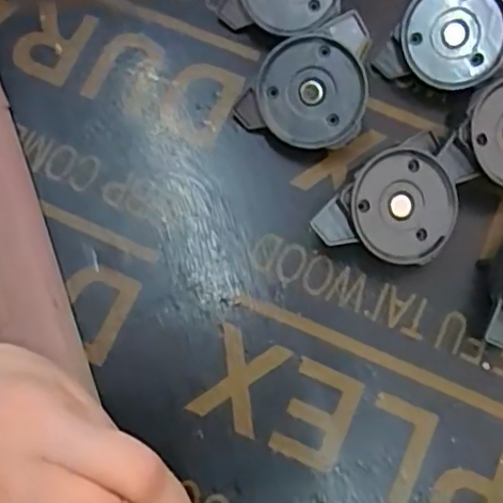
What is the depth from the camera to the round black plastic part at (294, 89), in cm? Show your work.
Edge pixels: (336, 16), (336, 149)
Real size across the line of sight ≈ 5.3 cm
Apparent size = 149 - 16 = 133 px
Focal length ≈ 660 px
Distance from the camera = focal length · real size / apparent size = 660 · 5.3 / 133 = 26.3 cm
